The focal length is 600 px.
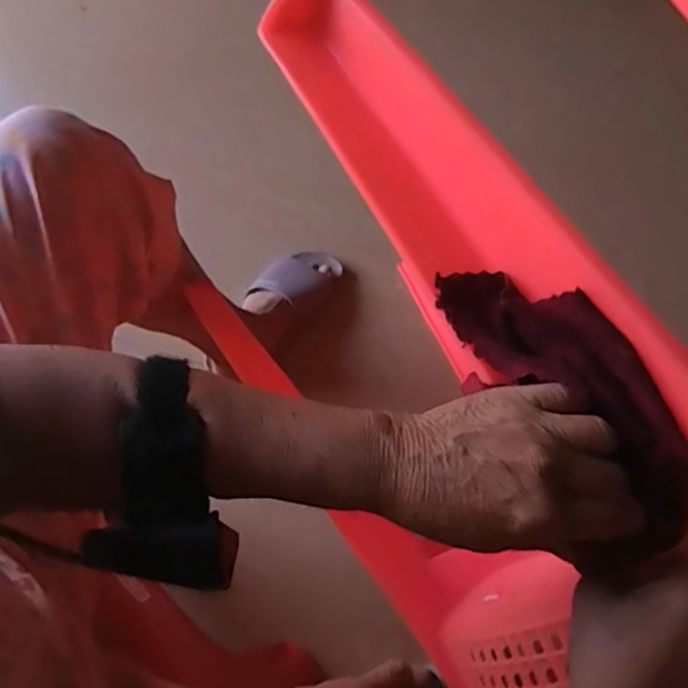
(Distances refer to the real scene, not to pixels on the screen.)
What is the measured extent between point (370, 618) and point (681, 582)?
2.049ft

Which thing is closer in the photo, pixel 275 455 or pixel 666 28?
pixel 275 455

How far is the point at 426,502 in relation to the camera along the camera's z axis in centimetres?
28.6

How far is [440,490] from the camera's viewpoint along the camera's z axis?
0.933ft

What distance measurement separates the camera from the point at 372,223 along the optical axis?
0.913 meters

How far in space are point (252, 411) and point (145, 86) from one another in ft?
3.207

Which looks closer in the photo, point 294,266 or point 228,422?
point 228,422

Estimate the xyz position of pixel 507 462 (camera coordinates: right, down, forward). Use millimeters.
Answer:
(77, 56, 280)

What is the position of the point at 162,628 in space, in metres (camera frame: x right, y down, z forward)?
(-0.156, 0.244, 0.527)

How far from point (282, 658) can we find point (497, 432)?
53.3cm

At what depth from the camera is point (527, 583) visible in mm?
396

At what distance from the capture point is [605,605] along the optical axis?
0.986 ft

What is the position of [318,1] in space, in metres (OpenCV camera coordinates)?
(-0.016, -0.214, 0.377)

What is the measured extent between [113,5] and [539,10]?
794mm

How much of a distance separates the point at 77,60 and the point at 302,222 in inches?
23.36

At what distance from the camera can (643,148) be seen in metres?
1.026

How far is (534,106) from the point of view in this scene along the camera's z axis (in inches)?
42.64

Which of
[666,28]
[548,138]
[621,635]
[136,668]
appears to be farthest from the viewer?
[548,138]

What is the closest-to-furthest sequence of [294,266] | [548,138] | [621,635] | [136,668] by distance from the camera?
[621,635] → [136,668] → [294,266] → [548,138]

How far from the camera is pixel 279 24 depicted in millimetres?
384

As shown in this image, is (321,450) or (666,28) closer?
(321,450)

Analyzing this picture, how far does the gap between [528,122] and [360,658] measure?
0.938 meters

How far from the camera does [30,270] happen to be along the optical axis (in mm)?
426
